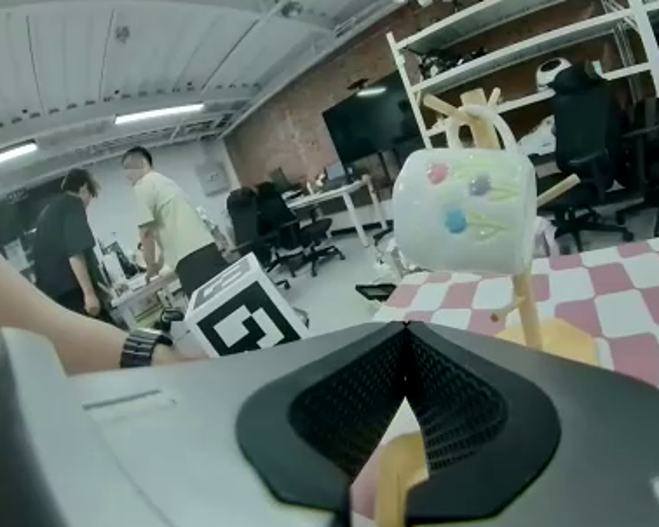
The camera sees point (600, 136) at a depth of 79.8cm.
Of point (560, 60) and point (595, 255), the one nearer the lens is point (595, 255).
In this image, the depth of point (588, 150) is roughly 90.4cm.
Point (197, 6) sits 148.1cm from the camera.
The camera sees point (642, 96) at a depth of 83.9cm.
